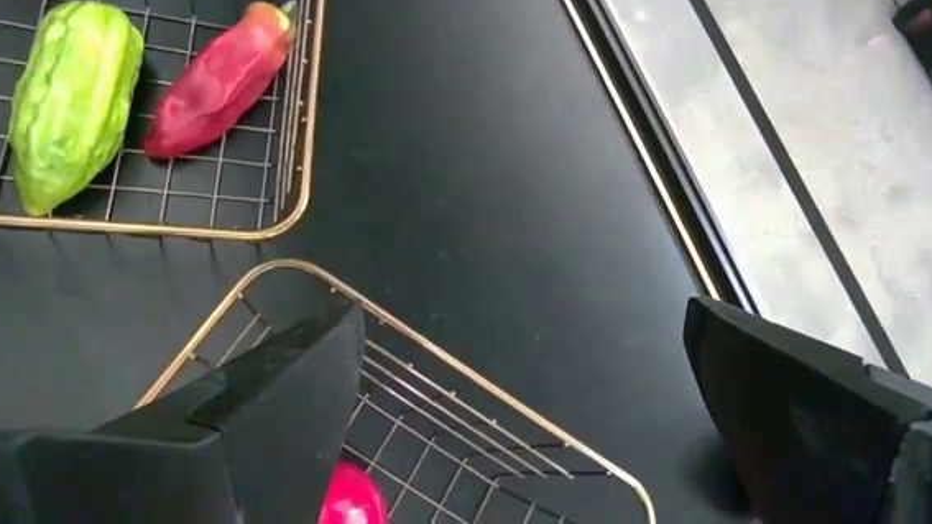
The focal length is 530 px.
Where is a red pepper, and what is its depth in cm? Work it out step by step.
Position in the image: (217, 79)
Edge pixels: (149, 156), (289, 16)
Apparent size = √((289 - 149)² + (156 - 16)²) = 198 px
True size ≈ 12.7 cm
Depth = focal length × true size / apparent size = 530 × 12.7 / 198 = 34.0 cm
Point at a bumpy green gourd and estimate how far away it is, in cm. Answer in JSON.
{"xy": [69, 97], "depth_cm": 28.6}
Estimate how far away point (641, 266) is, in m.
0.437
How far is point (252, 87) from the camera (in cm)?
34.6
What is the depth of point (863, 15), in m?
2.277
